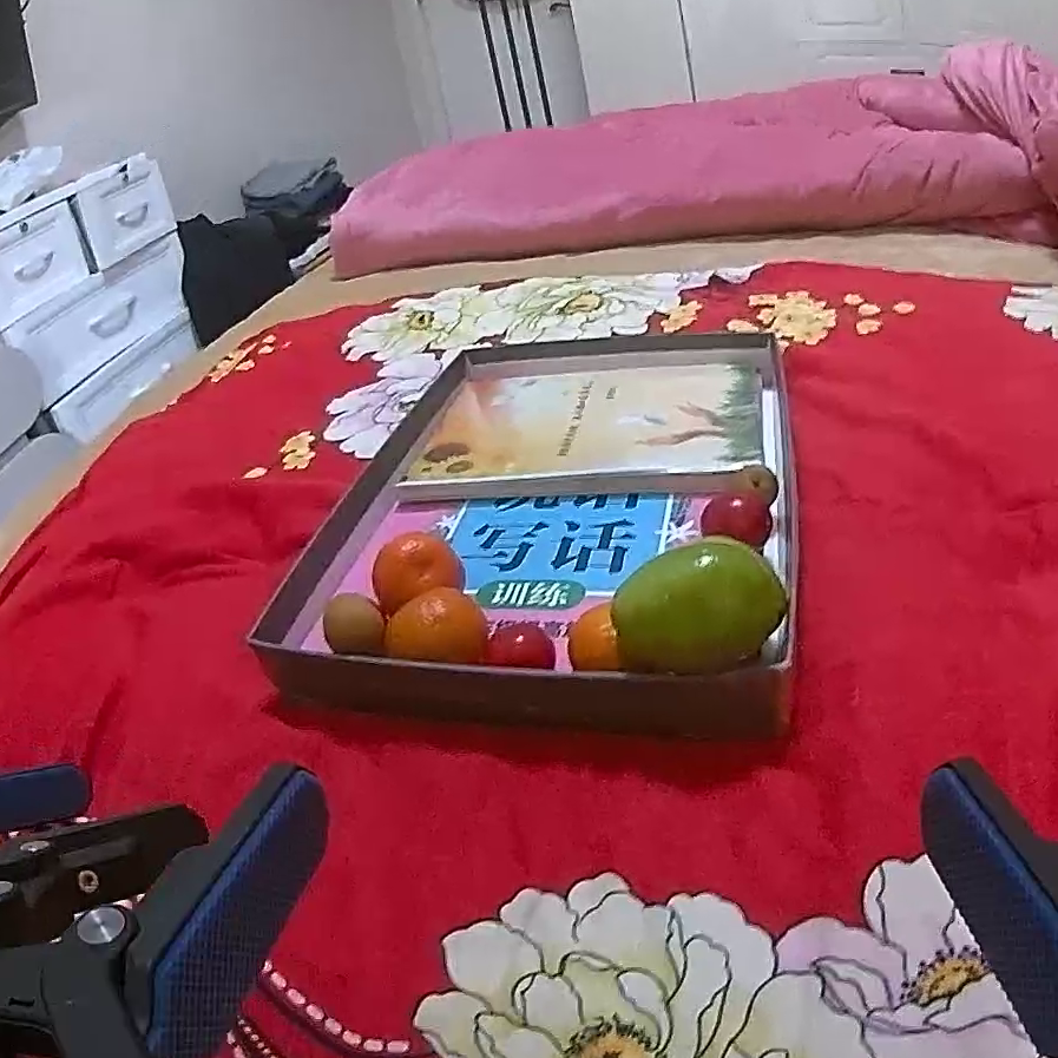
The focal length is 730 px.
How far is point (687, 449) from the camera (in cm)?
39.1
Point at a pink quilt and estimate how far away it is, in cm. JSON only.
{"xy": [992, 170], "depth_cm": 67.9}
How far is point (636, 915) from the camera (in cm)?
20.8
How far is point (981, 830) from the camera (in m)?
0.089
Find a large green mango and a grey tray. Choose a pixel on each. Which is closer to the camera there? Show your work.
Large green mango: pixel (700, 606), depth ≈ 23.3 cm
Grey tray: pixel (520, 695), depth ≈ 26.0 cm
Depths: 23.3 < 26.0
Closer: large green mango
